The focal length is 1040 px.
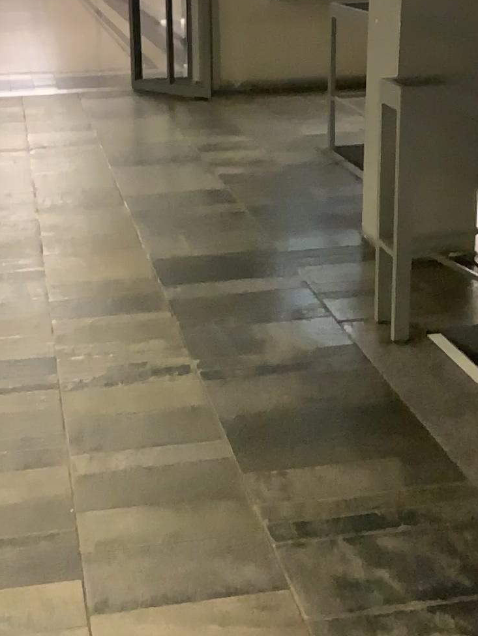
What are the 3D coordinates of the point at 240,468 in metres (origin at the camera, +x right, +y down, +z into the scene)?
(0.00, 0.41, 2.91)

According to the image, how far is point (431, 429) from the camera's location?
10.2ft

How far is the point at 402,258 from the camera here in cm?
398

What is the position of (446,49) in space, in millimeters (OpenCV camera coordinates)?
(817, -1061, 4066)

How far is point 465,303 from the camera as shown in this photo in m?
4.02

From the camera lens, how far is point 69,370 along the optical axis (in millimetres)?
3455

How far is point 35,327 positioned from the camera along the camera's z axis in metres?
3.79

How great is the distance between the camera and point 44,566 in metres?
2.49

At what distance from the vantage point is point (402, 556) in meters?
2.53

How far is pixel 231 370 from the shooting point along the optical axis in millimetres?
3464

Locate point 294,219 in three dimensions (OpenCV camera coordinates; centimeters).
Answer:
(26, -47, 493)

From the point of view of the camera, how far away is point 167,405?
128 inches
